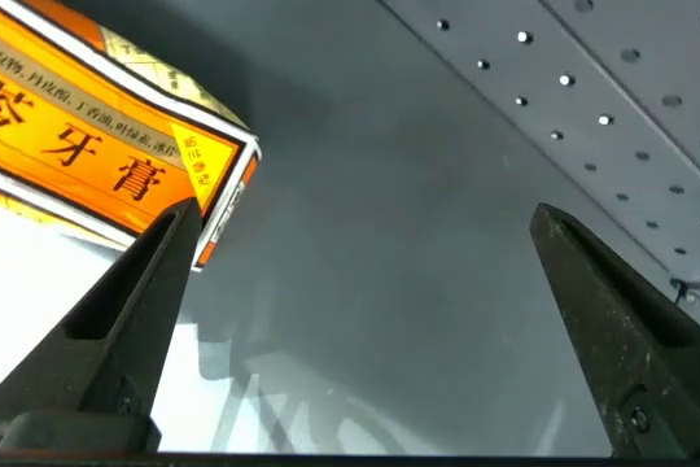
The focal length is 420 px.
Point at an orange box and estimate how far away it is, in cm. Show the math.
Pixel: (64, 118)
Edges: (32, 205), (111, 32)
Apparent span = √((111 − 32)² + (205 − 32)²) = 190 px
True span ≈ 6.5 cm
Depth = focal length × true span / apparent span = 420 × 6.5 / 190 = 14.4 cm
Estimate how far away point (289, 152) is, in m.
0.176
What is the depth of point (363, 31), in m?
0.183
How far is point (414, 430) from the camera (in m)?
0.195
